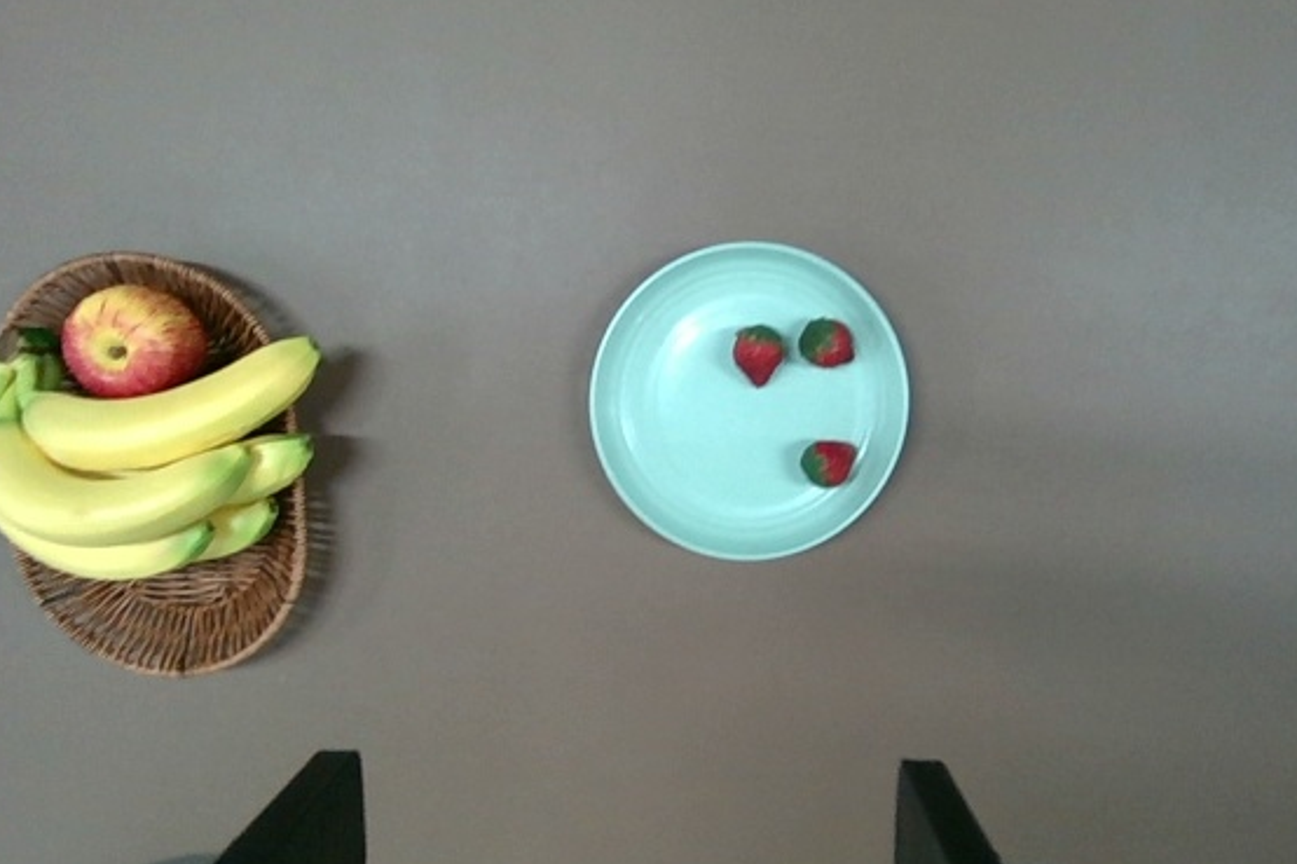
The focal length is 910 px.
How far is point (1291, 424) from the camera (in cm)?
57.8
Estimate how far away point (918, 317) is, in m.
0.58
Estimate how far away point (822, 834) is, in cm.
63.9
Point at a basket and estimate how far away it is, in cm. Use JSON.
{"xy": [204, 616], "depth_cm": 62.4}
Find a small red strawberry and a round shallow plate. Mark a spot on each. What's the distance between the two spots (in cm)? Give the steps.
Small red strawberry: pixel (757, 343), depth: about 55.6 cm
Round shallow plate: pixel (698, 448), depth: about 59.2 cm
Gap across the image: about 7.3 cm
Depth gap = 59.2 - 55.6 = 3.6 cm
Total distance = sqrt(gap across the image^2 + depth gap^2) = sqrt(7.3^2 + 3.6^2) = 8.1 cm
